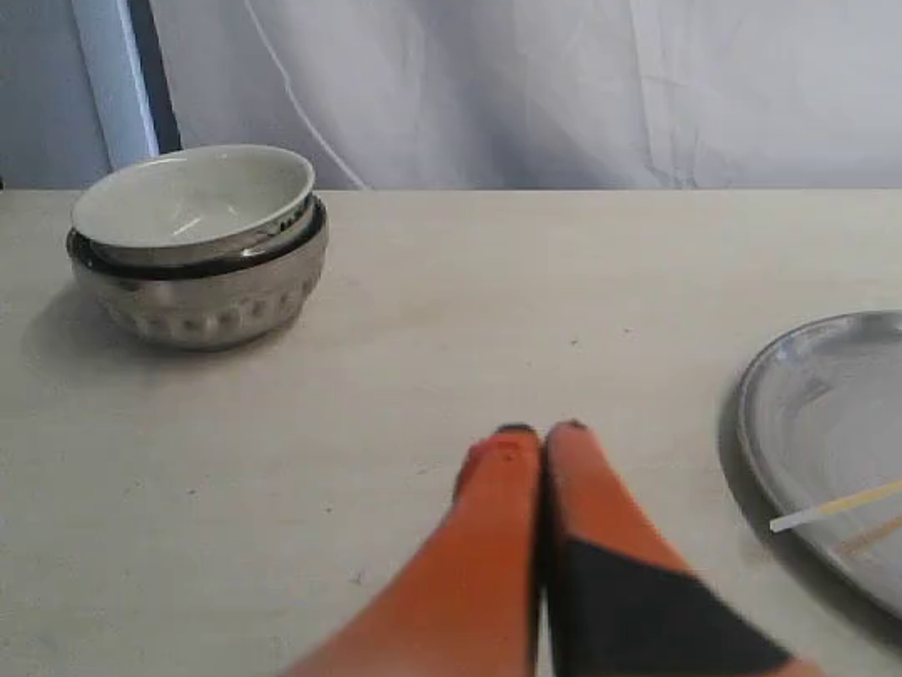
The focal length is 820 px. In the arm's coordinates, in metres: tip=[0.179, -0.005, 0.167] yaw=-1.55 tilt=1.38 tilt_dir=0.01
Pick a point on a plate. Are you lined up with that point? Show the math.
Plate: at (836, 403)
Spot straight below the gripper: below the image
Error right in the image ≈ 0.178 m
Error up in the image ≈ 0.260 m
Image right, in the arm's axes = (cos(yaw), sin(yaw)) = (cos(-1.55), sin(-1.55)) = (0.021, -1.000)
Image up, in the arm's axes = (-sin(yaw), cos(yaw)) = (1.000, 0.021)
Move = error right · image right + error up · image up = 0.178 · (0.021, -1.000) + 0.260 · (1.000, 0.021) = (0.264, -0.173) m
Goal = tip + move = (0.179, -0.005) + (0.264, -0.173) = (0.443, -0.178) m
Distance to move = √(0.264² + (-0.173)²) = 0.316 m
Lined up (within 0.02 m)? 0.316 ≥ 0.02, so no
